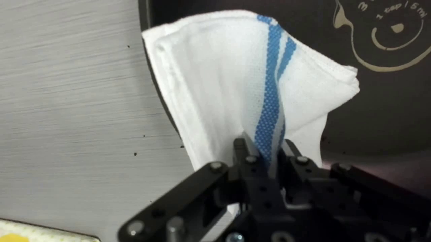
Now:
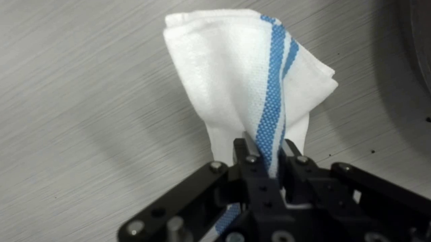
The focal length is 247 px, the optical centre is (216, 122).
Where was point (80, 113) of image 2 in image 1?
out of view
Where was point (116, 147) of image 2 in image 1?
out of view
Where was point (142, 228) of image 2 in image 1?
on the gripper
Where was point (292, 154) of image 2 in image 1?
on the gripper
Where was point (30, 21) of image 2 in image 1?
out of view
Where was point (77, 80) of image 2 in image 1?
out of view
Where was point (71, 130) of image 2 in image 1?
out of view
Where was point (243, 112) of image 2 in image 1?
moved
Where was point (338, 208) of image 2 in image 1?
on the gripper
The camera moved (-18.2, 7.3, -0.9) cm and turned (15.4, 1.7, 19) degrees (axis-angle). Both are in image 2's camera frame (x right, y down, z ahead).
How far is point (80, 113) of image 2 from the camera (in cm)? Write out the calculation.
Match in image 1: out of view, so can't triangulate
Estimated depth ≈ 24.3 cm
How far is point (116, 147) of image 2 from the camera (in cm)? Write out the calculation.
Match in image 1: out of view, so can't triangulate
Estimated depth ≈ 25.4 cm
